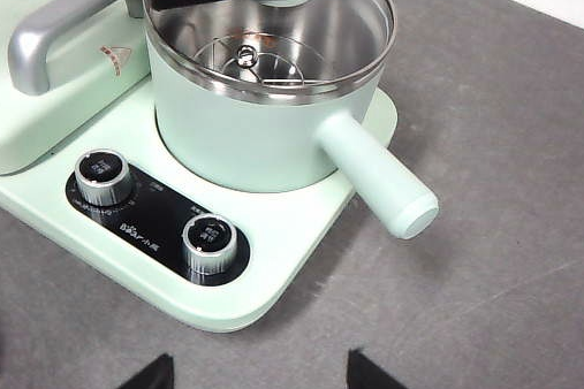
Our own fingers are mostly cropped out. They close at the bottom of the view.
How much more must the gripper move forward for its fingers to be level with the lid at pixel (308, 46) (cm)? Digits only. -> 29.3
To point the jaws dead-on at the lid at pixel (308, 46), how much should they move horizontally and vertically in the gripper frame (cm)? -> 3.5 to the right / 7.0 up
